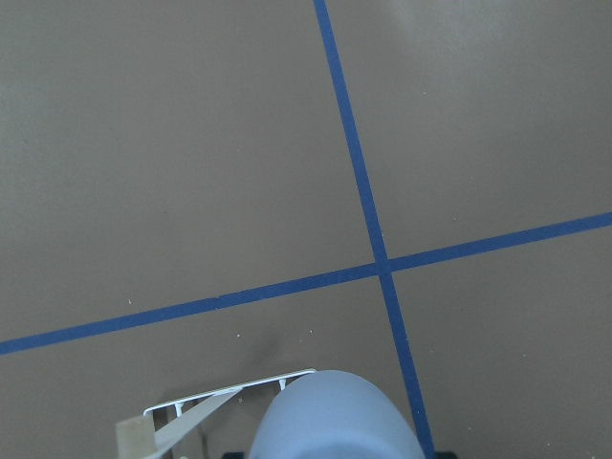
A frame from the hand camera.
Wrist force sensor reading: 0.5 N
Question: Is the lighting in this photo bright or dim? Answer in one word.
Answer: Dim

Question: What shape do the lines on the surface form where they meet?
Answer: A cross

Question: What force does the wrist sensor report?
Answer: 0.5 N

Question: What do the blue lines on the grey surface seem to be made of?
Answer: Adhesive tape

Question: Determine whether the spot at (229,392) is positioned at a distance of less than 20 centimetres from the camera. Answer yes or no.
Answer: no

